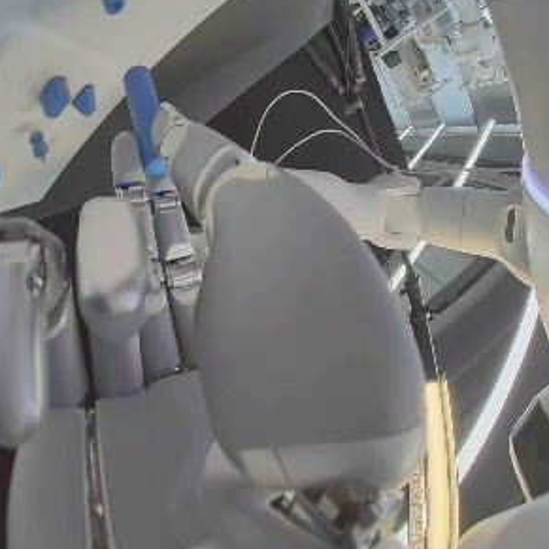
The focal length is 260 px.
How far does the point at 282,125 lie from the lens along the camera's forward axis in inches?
24.95

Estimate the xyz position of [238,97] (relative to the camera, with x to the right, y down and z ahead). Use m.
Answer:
(-0.087, -0.379, 0.601)

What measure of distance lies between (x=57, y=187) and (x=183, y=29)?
0.915 ft

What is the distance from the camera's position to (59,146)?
0.203 metres

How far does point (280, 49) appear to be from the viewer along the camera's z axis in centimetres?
47.3

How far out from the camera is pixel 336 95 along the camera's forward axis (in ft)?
2.050

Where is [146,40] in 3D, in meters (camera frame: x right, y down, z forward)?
(-0.113, -0.170, 0.167)

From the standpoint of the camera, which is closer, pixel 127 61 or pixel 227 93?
pixel 127 61

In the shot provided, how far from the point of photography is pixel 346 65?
23.37 inches

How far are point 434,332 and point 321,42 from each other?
704 mm

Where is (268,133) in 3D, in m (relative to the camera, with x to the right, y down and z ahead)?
(-0.009, -0.303, 0.637)

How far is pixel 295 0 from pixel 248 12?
115 mm

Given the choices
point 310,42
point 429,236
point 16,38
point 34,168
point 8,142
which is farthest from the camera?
point 310,42

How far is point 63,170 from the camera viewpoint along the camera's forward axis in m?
0.255

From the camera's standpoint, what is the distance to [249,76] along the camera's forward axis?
509 mm

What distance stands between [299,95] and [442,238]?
461 millimetres

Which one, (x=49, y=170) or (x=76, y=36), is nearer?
(x=76, y=36)

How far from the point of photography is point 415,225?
43.4 centimetres

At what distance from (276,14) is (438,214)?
385mm

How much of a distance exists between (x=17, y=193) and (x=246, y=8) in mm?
351

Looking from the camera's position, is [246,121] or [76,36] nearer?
[76,36]

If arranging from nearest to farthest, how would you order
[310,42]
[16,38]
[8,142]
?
[16,38]
[8,142]
[310,42]

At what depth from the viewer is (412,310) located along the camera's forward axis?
2.142 ft
